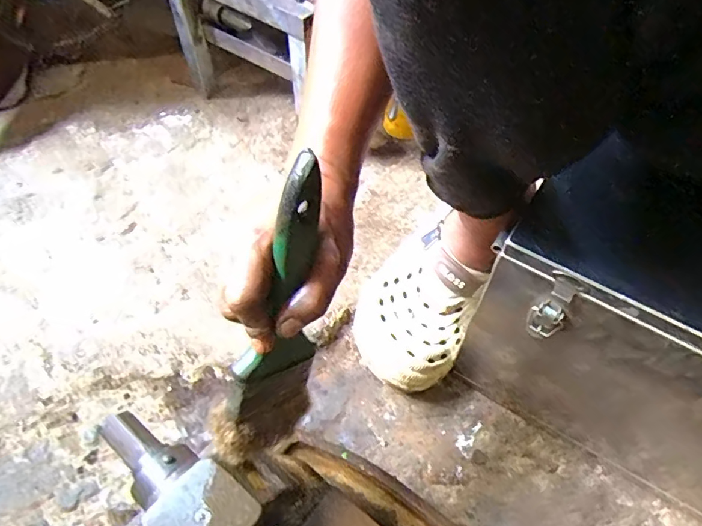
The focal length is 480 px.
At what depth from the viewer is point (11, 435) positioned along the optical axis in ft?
1.567

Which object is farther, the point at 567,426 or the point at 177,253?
the point at 177,253

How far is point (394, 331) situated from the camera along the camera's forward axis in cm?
47.0

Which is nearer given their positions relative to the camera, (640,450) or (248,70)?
(640,450)

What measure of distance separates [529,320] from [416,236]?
19.2cm

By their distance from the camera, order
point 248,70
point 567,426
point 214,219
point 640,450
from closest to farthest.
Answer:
point 640,450 < point 567,426 < point 214,219 < point 248,70

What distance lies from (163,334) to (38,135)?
42.6cm

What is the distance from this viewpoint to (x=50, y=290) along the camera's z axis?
57.0 cm

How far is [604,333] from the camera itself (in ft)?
1.081

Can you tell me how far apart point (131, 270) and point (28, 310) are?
0.387ft

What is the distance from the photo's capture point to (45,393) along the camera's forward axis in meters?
0.499

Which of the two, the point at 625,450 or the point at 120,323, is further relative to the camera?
the point at 120,323

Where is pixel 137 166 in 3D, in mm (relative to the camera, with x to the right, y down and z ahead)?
(-293, -134, 678)

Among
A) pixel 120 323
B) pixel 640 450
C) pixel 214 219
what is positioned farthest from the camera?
pixel 214 219

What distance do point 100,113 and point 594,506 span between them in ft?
2.700

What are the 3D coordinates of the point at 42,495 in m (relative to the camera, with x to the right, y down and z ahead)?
(-0.273, 0.207, 0.442)

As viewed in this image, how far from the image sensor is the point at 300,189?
0.811ft

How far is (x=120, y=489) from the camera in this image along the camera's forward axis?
1.444 feet

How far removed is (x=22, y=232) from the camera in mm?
627

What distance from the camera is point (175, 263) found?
573 mm

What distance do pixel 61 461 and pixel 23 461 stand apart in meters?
0.036

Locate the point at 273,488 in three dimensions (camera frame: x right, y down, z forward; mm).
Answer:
(-52, 154, 330)

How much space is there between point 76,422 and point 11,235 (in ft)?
0.943
